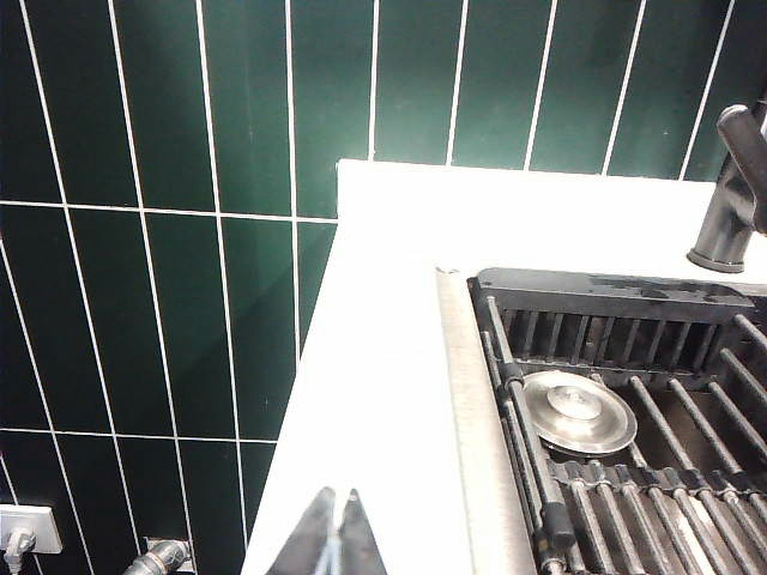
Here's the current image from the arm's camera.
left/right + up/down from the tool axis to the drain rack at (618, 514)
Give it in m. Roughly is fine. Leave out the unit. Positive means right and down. [0.14, 0.19]
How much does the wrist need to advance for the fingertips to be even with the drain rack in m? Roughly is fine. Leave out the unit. 0.15
